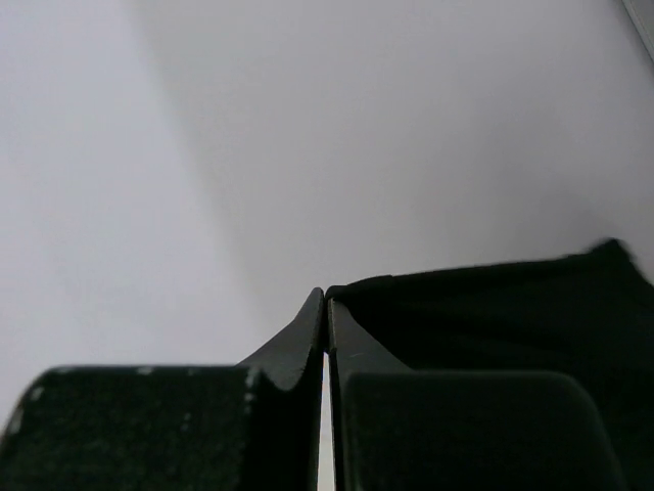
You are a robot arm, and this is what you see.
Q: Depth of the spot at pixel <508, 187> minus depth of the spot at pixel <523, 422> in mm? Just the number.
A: 343
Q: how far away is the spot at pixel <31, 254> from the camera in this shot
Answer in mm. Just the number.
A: 451
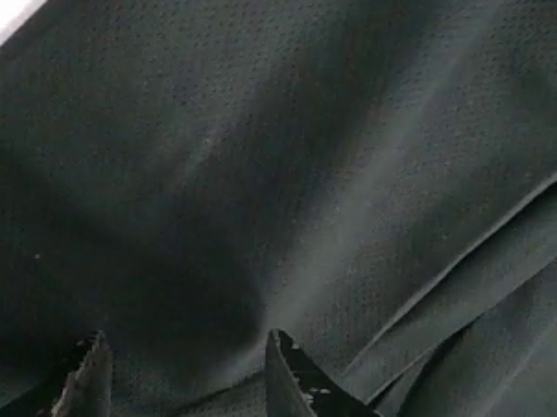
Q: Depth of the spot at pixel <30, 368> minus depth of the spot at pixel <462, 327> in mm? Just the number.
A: -58
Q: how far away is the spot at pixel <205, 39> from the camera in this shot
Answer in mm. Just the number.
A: 127
